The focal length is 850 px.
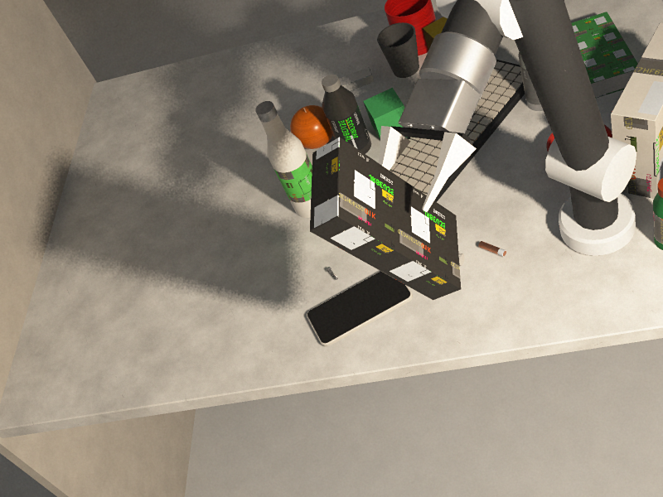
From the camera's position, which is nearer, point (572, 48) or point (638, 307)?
point (572, 48)

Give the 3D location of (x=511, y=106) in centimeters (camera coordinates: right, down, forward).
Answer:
(31.4, -24.8, 148.6)

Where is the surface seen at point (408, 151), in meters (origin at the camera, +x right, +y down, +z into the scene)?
(0.133, -0.169, 1.482)

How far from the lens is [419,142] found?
1.49 metres

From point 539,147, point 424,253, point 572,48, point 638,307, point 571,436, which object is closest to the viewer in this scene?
point 424,253

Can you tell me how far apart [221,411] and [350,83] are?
3.041 feet

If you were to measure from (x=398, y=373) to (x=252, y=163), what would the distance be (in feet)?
1.84

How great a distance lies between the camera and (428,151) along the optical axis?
57.69 inches

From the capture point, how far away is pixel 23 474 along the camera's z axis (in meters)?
2.19

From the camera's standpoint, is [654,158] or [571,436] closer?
[654,158]

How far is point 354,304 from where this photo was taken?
1317 millimetres

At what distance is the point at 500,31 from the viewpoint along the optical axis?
0.91 m

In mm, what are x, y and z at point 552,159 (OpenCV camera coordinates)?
(303, -122, 1170)

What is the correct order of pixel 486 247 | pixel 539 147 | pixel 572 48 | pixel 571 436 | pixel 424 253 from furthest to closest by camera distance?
pixel 571 436 → pixel 539 147 → pixel 486 247 → pixel 572 48 → pixel 424 253

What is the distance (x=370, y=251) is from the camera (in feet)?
2.83

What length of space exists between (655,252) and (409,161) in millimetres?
438

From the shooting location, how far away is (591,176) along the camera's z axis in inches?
44.59

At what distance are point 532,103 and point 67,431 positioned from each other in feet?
3.40

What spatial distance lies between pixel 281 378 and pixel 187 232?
39.3 cm

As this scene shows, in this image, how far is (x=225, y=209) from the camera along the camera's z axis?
1.56 m

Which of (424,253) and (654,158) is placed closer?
(424,253)

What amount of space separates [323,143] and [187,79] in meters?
0.46

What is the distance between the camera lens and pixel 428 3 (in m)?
1.61
